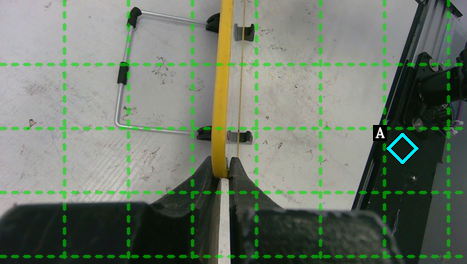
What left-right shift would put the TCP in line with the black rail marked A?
314 mm to the right.
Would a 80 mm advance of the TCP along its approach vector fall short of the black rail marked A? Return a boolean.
True
